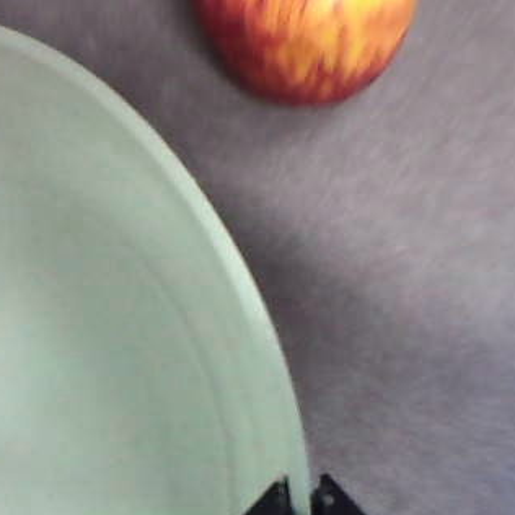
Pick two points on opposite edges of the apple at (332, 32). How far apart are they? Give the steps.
True span ≈ 6.3 cm
Edges: (202, 32), (406, 32)
Span in the image = 406 - 202 = 204 px
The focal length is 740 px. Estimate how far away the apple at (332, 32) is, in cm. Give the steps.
Depth = focal length × true span / span in the image = 740 × 6.3 / 204 = 22.9 cm
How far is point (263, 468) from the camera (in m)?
0.15
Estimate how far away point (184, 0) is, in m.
0.28
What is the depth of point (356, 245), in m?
0.26
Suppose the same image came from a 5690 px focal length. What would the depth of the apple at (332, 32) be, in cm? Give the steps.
Depth = focal length × true span / span in the image = 5690 × 6.3 / 204 = 175.7 cm
